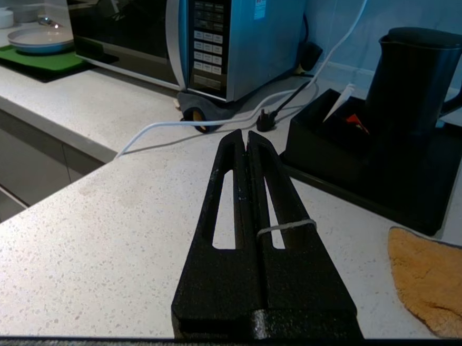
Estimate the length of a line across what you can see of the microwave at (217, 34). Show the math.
Physical span: about 57.8 cm
Edge pixels: (74, 34), (303, 34)
Span in pixels = 303 - 74 = 229 px
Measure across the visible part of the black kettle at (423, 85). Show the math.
Physical span: about 18.3 cm
Edge pixels: (412, 136), (437, 30)
Span in pixels = sqrt((437 - 412)^2 + (136 - 30)^2) = 109 px
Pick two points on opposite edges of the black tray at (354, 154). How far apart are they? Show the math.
Physical span: about 26.5 cm
Edge pixels: (288, 135), (453, 183)
Span in pixels = sqrt((453 - 288)^2 + (183 - 135)^2) = 172 px
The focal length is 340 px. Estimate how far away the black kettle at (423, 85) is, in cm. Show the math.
Distance from the camera = focal length * physical span / span in pixels = 340 * 18.3 / 109 = 57.1 cm
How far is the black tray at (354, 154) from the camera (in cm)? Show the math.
Distance from the camera = focal length * physical span / span in pixels = 340 * 26.5 / 172 = 52.4 cm
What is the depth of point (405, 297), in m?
0.356
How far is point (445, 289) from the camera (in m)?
0.348
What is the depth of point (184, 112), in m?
0.661
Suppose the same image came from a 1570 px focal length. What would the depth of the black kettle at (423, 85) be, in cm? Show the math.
Distance from the camera = focal length * physical span / span in pixels = 1570 * 18.3 / 109 = 263.6 cm
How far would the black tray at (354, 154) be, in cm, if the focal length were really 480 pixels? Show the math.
Distance from the camera = focal length * physical span / span in pixels = 480 * 26.5 / 172 = 74.0 cm
